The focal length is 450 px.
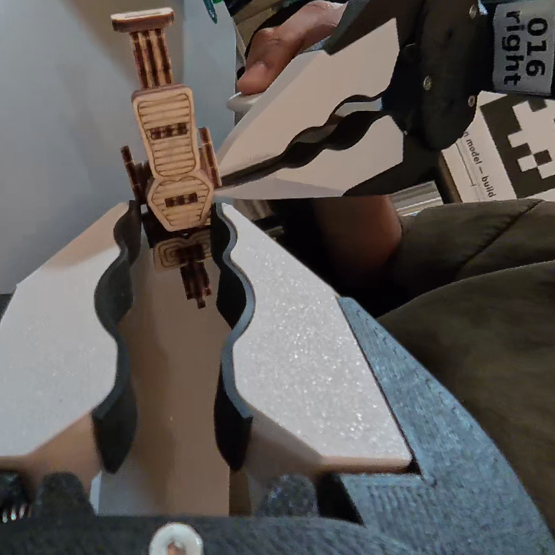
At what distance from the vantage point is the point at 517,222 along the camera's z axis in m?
0.39

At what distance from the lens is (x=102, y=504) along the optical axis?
0.14m

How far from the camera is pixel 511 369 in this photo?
11.72 inches

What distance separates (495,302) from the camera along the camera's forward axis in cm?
32.9

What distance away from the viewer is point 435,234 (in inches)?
15.81

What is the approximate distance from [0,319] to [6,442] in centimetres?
2.8

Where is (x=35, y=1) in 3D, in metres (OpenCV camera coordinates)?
(-0.095, -0.110, 0.154)

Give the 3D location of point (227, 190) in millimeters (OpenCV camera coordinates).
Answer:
(-20, -33, 163)

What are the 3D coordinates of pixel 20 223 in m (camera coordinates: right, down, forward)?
(-0.080, -0.017, 0.125)

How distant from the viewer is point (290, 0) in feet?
13.17

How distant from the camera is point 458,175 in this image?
752 mm

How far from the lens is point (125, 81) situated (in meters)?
0.21

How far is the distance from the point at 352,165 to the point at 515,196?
2.072 feet

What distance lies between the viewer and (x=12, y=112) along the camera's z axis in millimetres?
130
